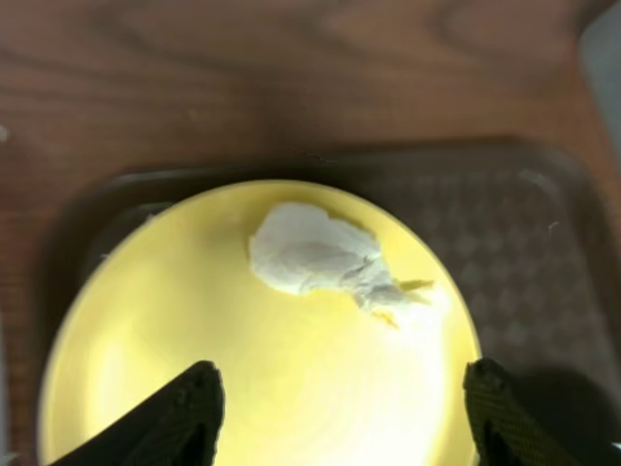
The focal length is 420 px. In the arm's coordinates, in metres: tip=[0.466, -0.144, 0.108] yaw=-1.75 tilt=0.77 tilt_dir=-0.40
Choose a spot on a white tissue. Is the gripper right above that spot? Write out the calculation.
White tissue: at (313, 253)
Going straight down, the gripper lands at: (288, 369)
Gap right in the image ≈ 0.008 m
Gap up in the image ≈ 0.053 m
Image right, in the arm's axes = (cos(yaw), sin(yaw)) = (cos(-1.75), sin(-1.75)) = (-0.178, -0.984)
Image up, in the arm's axes = (-sin(yaw), cos(yaw)) = (0.984, -0.178)
Move = gap right × image right + gap up × image up = 0.008 × (-0.178, -0.984) + 0.053 × (0.984, -0.178) = (0.051, -0.017) m
Goal = tip + move = (0.466, -0.144) + (0.051, -0.017) = (0.517, -0.161) m
Length of the move = √(0.051² + (-0.017)²) = 0.054 m
Lined up (within 0.02 m)? 0.054 ≥ 0.02, so no
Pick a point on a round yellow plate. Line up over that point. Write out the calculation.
Round yellow plate: at (342, 383)
Going straight down, the gripper lands at: (288, 369)
Gap right in the image ≈ 0.027 m
Gap up in the image ≈ -0.006 m
Image right, in the arm's axes = (cos(yaw), sin(yaw)) = (cos(-1.75), sin(-1.75)) = (-0.178, -0.984)
Image up, in the arm's axes = (-sin(yaw), cos(yaw)) = (0.984, -0.178)
Move = gap right × image right + gap up × image up = 0.027 × (-0.178, -0.984) + (-0.006) × (0.984, -0.178) = (-0.011, -0.025) m
Goal = tip + move = (0.466, -0.144) + (-0.011, -0.025) = (0.455, -0.169) m
Length of the move = √((-0.011)² + (-0.025)²) = 0.027 m
Lined up to begin with (within 0.02 m)? 0.027 ≥ 0.02, so no
